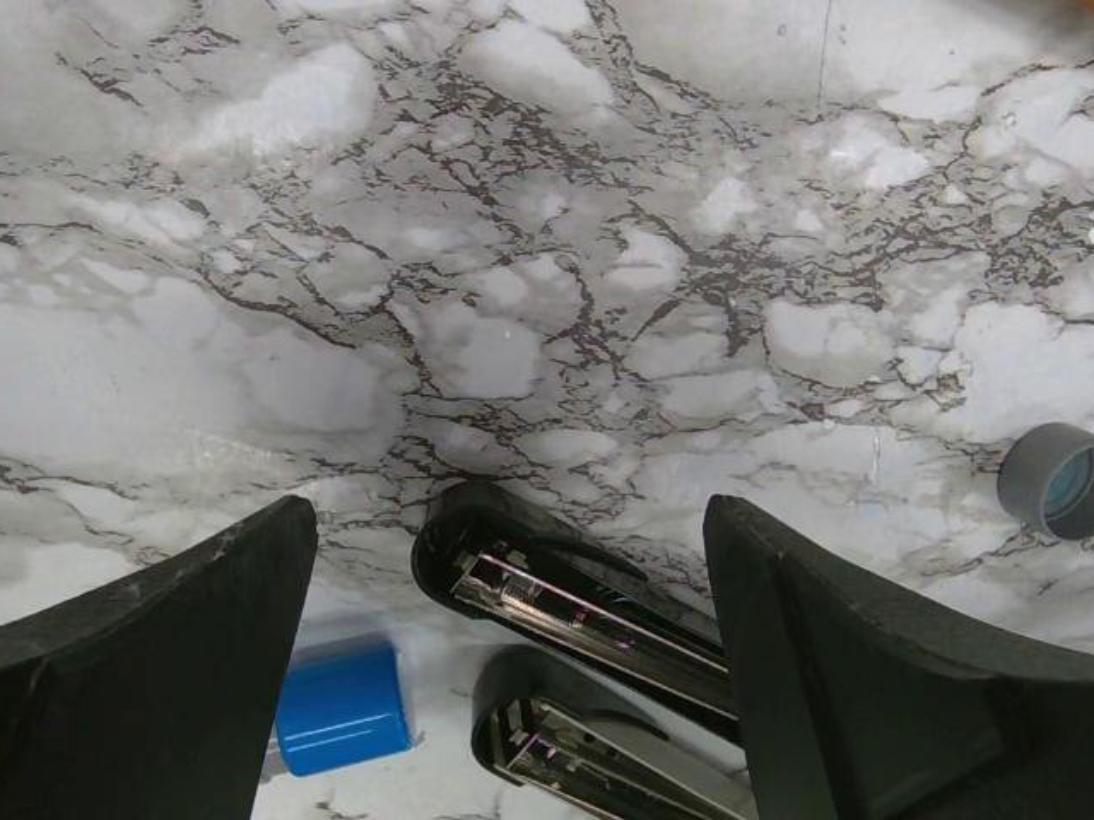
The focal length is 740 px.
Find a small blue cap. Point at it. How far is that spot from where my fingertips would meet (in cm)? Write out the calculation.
Where the fingertips would meet: pixel (512, 512), depth ≈ 14.9 cm
Small blue cap: pixel (342, 713), depth ≈ 18.4 cm
Forward = object depth - fingertip depth = 18.4 - 14.9 = 3.5 cm
Right of the fingertips ≈ -4.4 cm
Down from the fingertips ≈ 5.5 cm
Total distance = sqrt(forward^2 + right^2 + down^2) = sqrt(3.5^2 + (-4.4)^2 + 5.5^2) = 7.9 cm
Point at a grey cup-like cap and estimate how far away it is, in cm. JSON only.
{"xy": [1067, 470], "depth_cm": 22.5}
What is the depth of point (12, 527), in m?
0.180
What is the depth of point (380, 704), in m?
0.185
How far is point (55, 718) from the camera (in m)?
0.067
